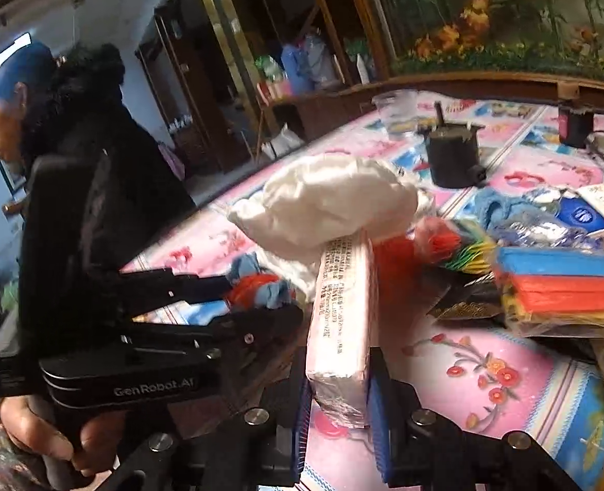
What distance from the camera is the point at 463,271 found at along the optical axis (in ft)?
0.546

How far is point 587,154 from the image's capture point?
276 millimetres

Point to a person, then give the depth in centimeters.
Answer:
[129, 149], 49.3 centimeters

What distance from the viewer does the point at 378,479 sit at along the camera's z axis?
11.5cm

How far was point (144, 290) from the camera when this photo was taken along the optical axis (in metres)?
0.184

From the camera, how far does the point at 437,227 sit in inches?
7.10

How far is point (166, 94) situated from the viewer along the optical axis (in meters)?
3.956

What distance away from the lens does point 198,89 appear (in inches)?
135.00

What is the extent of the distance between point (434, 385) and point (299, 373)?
9.2 cm

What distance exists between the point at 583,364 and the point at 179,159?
4.438 meters

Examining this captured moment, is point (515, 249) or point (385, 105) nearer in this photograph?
point (515, 249)

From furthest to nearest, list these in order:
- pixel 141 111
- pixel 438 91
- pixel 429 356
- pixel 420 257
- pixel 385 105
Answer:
pixel 141 111
pixel 438 91
pixel 385 105
pixel 420 257
pixel 429 356

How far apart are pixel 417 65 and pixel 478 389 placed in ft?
5.310

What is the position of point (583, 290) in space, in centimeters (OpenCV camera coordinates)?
(10.6, 1.4, 8.4)

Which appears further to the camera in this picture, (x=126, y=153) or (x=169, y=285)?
(x=126, y=153)

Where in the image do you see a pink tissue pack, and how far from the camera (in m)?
(344,298), 0.116 m

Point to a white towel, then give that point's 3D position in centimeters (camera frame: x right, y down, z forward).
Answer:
(323, 205), at (0.9, -1.7, 13.3)

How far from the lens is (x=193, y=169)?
13.134 ft

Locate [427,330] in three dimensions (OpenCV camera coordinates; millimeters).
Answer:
(76, 52, 178)

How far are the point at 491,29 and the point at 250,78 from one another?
175.8cm
